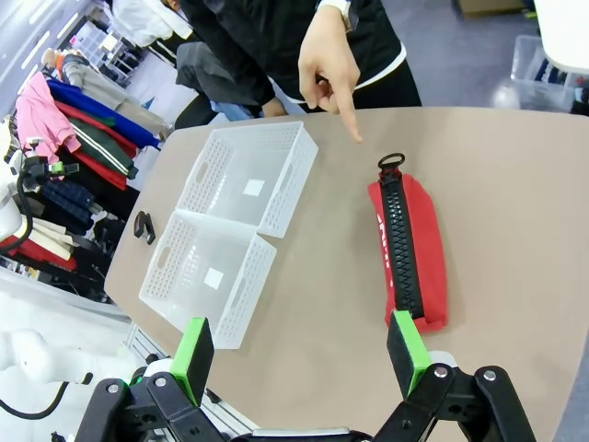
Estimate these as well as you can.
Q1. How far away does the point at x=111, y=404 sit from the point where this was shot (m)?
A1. 0.08 metres

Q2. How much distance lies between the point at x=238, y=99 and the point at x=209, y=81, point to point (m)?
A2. 0.24 metres

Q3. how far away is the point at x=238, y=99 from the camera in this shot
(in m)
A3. 2.14 metres

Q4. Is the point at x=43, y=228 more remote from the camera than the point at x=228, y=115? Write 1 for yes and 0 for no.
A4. 0

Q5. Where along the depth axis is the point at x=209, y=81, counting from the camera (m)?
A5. 2.00 metres

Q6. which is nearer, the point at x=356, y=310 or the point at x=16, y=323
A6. The point at x=356, y=310

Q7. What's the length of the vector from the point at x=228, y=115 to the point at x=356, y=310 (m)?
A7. 2.03 metres

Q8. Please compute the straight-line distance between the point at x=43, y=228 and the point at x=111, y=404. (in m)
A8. 2.08 metres

